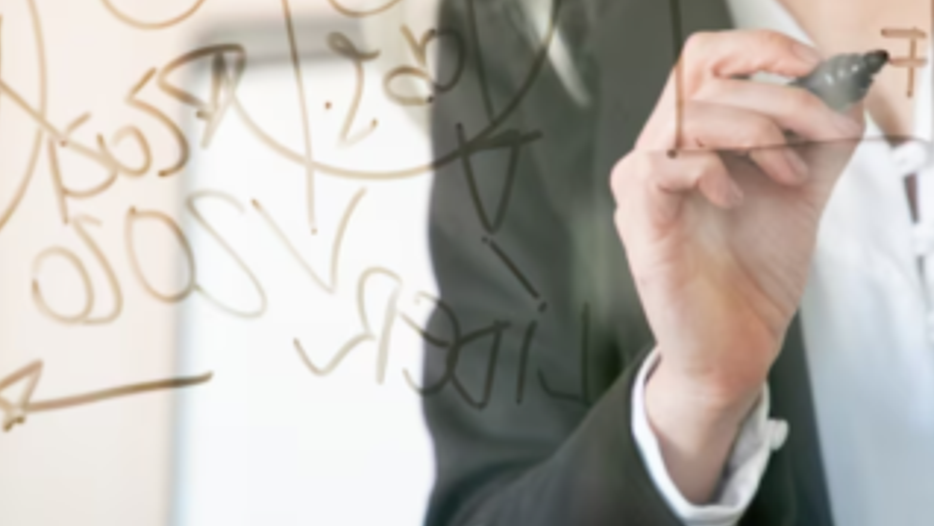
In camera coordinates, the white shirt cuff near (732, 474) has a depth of 0.54 metres.
